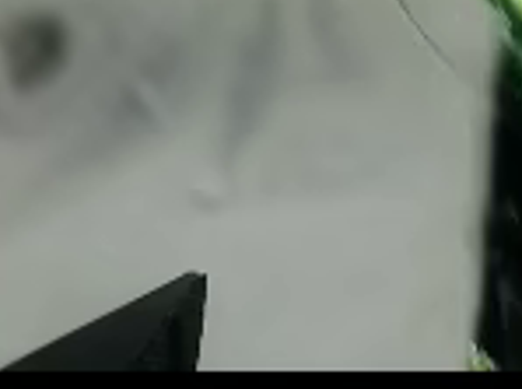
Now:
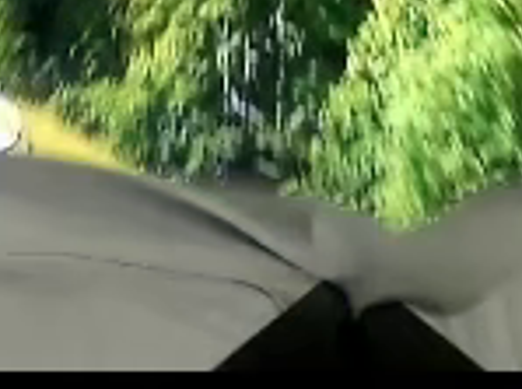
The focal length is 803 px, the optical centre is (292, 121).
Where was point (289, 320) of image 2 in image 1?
on the gripper
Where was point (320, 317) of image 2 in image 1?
on the gripper
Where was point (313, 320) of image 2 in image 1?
on the gripper
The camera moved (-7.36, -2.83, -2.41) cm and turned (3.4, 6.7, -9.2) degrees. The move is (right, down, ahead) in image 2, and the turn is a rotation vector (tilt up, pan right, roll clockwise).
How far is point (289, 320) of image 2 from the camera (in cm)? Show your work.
Match in image 1: it moves with the camera, so can't triangulate
Depth ≈ 13.4 cm
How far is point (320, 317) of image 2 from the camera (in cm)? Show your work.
Match in image 1: it moves with the camera, so can't triangulate
Depth ≈ 13.6 cm
